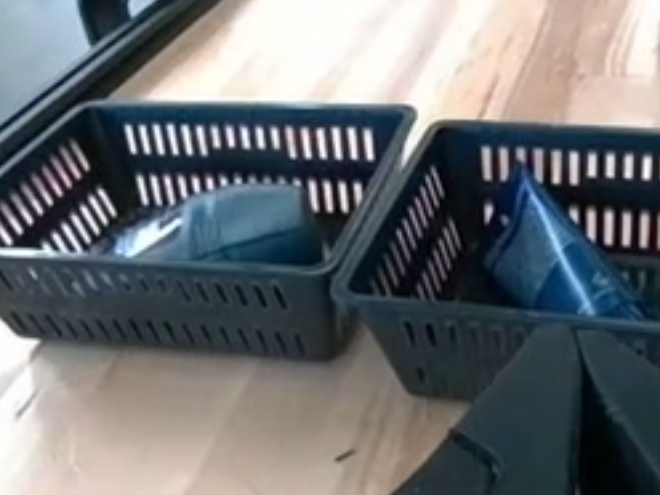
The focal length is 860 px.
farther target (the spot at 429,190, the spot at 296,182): the spot at 296,182
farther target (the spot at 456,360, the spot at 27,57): the spot at 27,57
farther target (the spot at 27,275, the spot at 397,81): the spot at 397,81
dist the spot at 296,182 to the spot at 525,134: 11.0 centimeters
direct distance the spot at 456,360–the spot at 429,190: 8.7 centimeters
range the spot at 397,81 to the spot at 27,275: 25.7 centimeters
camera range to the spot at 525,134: 32.7 centimeters
